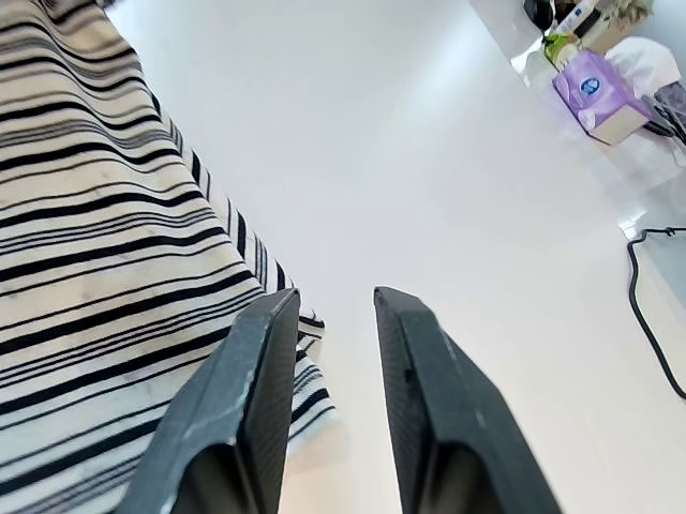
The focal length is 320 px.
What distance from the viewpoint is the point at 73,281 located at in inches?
4.87

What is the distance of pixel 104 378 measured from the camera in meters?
0.115

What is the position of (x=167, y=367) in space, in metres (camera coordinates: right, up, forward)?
(-0.066, -0.035, 0.125)

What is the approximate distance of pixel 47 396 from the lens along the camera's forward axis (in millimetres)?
106

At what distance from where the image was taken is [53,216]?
0.424 ft

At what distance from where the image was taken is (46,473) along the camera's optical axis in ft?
0.320

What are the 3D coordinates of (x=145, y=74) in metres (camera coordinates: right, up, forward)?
(-0.112, 0.115, 0.185)

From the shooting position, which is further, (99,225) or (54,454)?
(99,225)

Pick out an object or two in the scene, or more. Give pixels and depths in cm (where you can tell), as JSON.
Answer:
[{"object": "folded shirt", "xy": [98, 214], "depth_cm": 13.7}, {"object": "black cable", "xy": [632, 299]}, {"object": "purple pack", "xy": [600, 96], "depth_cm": 49.1}]

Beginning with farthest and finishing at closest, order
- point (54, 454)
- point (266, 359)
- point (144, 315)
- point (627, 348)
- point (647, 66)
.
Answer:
point (647, 66) > point (627, 348) > point (144, 315) > point (54, 454) > point (266, 359)

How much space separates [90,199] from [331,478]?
0.154m

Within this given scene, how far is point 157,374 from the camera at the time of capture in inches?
4.83

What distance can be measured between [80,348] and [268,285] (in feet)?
0.245

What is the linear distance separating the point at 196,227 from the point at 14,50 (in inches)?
4.52

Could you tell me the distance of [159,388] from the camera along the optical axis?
0.396 feet

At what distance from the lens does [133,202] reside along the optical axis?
0.145m

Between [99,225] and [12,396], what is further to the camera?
[99,225]

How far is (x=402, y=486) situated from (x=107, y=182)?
0.162m
